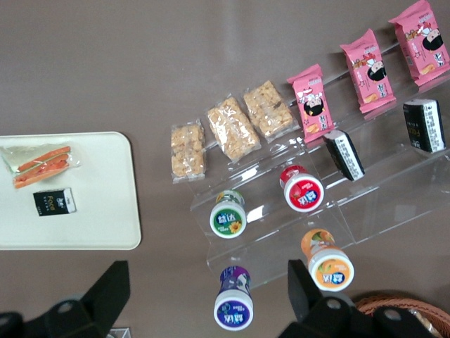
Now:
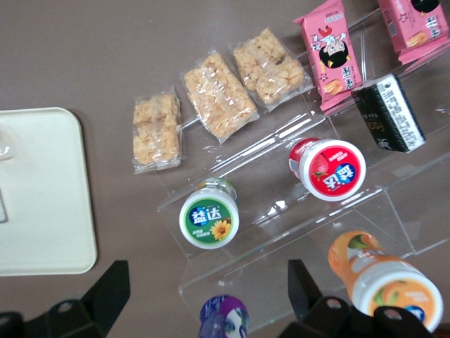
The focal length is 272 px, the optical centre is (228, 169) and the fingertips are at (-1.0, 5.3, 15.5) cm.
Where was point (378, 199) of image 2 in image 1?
[334, 210]
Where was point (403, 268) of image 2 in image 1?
[335, 253]
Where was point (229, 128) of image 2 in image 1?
[240, 153]
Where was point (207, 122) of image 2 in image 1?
[224, 147]
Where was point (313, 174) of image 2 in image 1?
[291, 195]
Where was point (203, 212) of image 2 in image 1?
[225, 216]
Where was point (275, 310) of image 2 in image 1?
[267, 275]
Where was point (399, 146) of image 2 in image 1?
[348, 177]
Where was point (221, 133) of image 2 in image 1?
[234, 156]
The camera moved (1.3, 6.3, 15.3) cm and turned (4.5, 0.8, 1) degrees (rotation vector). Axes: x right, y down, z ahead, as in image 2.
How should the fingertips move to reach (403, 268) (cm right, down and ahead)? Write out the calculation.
Same point in image 1: (335, 253)
Lens distortion: small
Without the rotation = (335, 253) rotated by (-4.5, -0.8, -1) degrees = (335, 275)
Shift in x = 335 − 403 = -68 px
Pixels from centre = 335 − 228 = 107 px
Depth = (focal length × move right − pixels from centre × move ahead) / shift = (272 × 1.3 − 107 × 15.3) / (-68) = (353.6 − 1637.1) / (-68) = -1283.5 / (-68) = 18.9 cm
Right of the camera ≈ 12.3 cm
Down from the camera ≈ 7.0 cm
Offset = (right, down, depth) − fingertips = (12.3, 7.0, 18.9) − (-1.0, 5.3, 15.5) = (13.3, 1.7, 3.4) cm
Is that point where the fingertips would close? no
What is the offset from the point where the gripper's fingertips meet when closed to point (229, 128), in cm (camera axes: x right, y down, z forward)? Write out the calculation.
Same point in image 1: (240, 153)
Lens distortion: small
Without the rotation = (240, 153) rotated by (-4.5, -0.8, -1) degrees = (236, 174)
Shift in y = 174 − 128 = 46 px
Pixels from centre = 174 − 169 = 5 px
Depth = (focal length × move down − pixels from centre × move ahead) / shift = (272 × 6.3 − 5 × 15.3) / 46 = (1713.6 − 76.5) / 46 = 1637.1 / 46 = 35.6 cm
Right of the camera = (x − centre x) × depth / focal length = (229 − 228) × 35.6 / 272 = 0.1 cm
Down from the camera = (y − centre y) × depth / focal length = (128 − 169) × 35.6 / 272 = -5.4 cm
Offset = (right, down, depth) − fingertips = (0.1, -5.4, 35.6) − (-1.0, 5.3, 15.5) = (1.1, -10.7, 20.1) cm
Is that point where the fingertips would close? no
